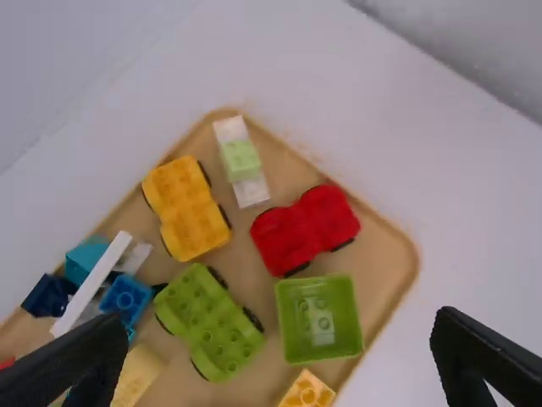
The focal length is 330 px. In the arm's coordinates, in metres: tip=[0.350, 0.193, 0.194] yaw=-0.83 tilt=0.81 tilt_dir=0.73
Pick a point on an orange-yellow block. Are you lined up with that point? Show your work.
Orange-yellow block: pixel (306, 393)
Where the gripper would land, going straight down: (276, 327)
Gap right in the picture ≈ 0.026 m
Gap up in the picture ≈ -0.052 m
Picture right, in the arm's axes = (cos(yaw), sin(yaw)) = (cos(-0.83), sin(-0.83)) = (0.675, -0.738)
Picture up, in the arm's axes = (-sin(yaw), cos(yaw)) = (0.738, 0.675)
Move = gap right * picture right + gap up * picture up = 0.026 * (0.675, -0.738) + (-0.052) * (0.738, 0.675) = (-0.021, -0.054) m
New position = tip + move = (0.350, 0.193) + (-0.021, -0.054) = (0.329, 0.139) m
Length of the move = sqrt((-0.021)^2 + (-0.054)^2) = 0.058 m
Lined up (within 0.02 m)? 0.058 >= 0.02, so no
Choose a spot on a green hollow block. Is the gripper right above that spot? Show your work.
Green hollow block: pixel (319, 319)
Where the gripper would land, going straight down: (276, 327)
Gap right in the picture ≈ 0.037 m
Gap up in the picture ≈ 0.007 m
Picture right, in the arm's axes = (cos(yaw), sin(yaw)) = (cos(-0.83), sin(-0.83)) = (0.675, -0.738)
Picture up, in the arm's axes = (-sin(yaw), cos(yaw)) = (0.738, 0.675)
Move = gap right * picture right + gap up * picture up = 0.037 * (0.675, -0.738) + 0.007 * (0.738, 0.675) = (0.030, -0.023) m
New position = tip + move = (0.350, 0.193) + (0.030, -0.023) = (0.380, 0.170) m
Length of the move = sqrt(0.030^2 + (-0.023)^2) = 0.038 m
Lined up (within 0.02 m)? 0.038 >= 0.02, so no
